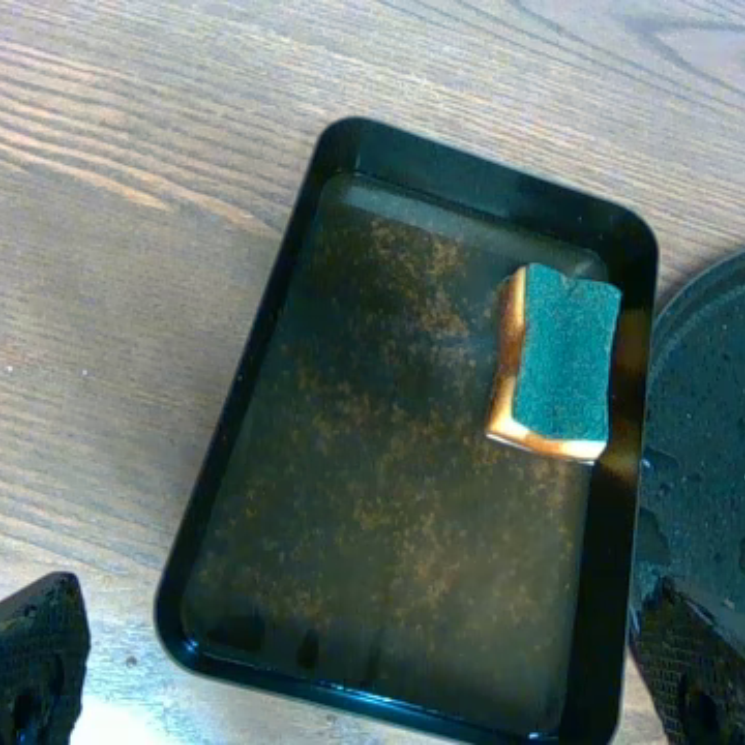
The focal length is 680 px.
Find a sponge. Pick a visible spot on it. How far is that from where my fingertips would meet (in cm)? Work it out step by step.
Where the fingertips would meet: at (359, 611), depth ~ 9.5 cm
Sponge: at (559, 309), depth ~ 33.6 cm
Ahead = object depth - fingertip depth = 33.6 - 9.5 = 24.1 cm
Right of the fingertips ~ 9.8 cm
Down from the fingertips ~ -6.6 cm
Straight-line distance = sqrt(ahead**2 + right**2 + down**2) = sqrt(24.1**2 + 9.8**2 + (-6.6)**2) = 26.8 cm
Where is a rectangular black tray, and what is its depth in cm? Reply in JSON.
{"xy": [398, 572], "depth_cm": 30.0}
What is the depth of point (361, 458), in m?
0.32
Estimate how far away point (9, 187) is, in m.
0.34
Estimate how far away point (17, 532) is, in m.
0.28
